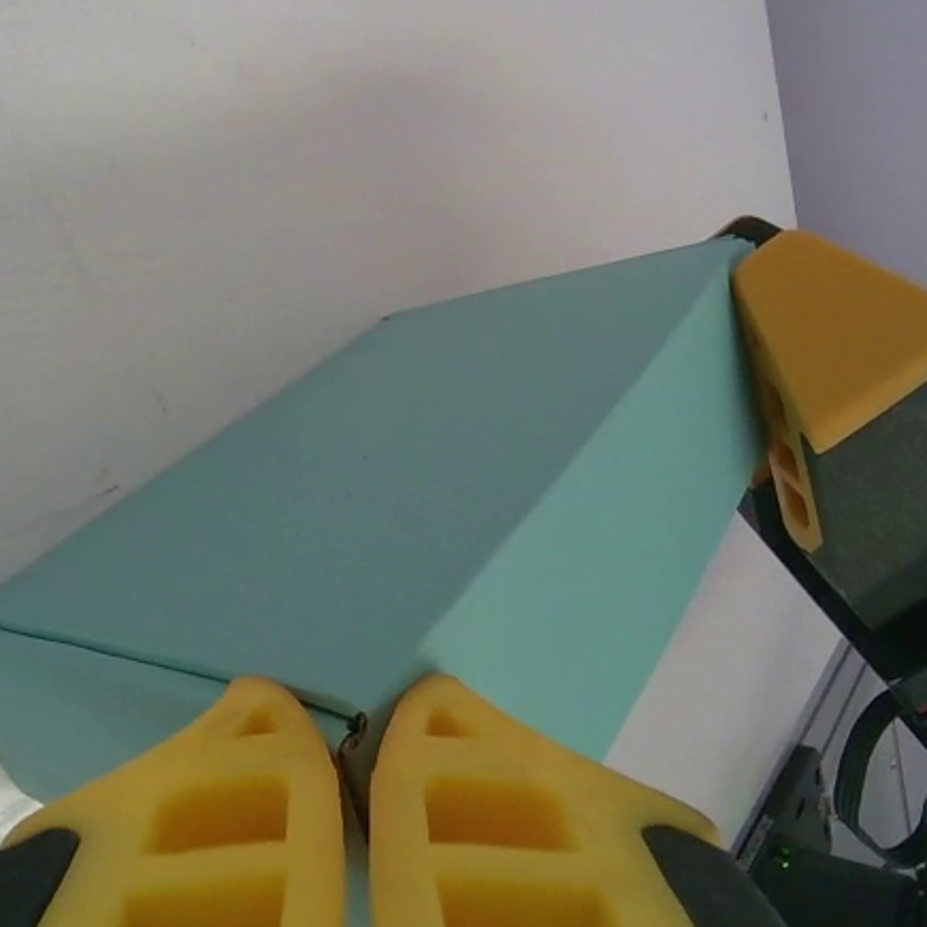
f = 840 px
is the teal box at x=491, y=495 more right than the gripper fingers yes
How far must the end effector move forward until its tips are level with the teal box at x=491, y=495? 3.2 centimetres
